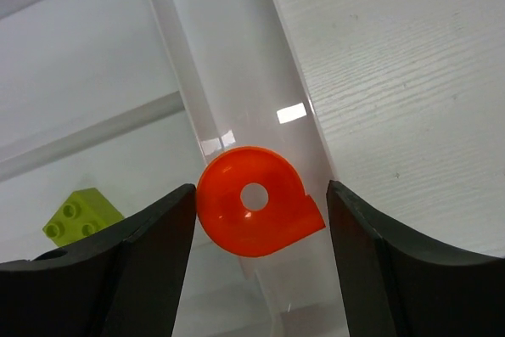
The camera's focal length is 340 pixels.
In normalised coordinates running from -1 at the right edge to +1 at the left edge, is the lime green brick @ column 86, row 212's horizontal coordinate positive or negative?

positive

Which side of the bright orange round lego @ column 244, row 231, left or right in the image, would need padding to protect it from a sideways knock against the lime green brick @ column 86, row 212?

left

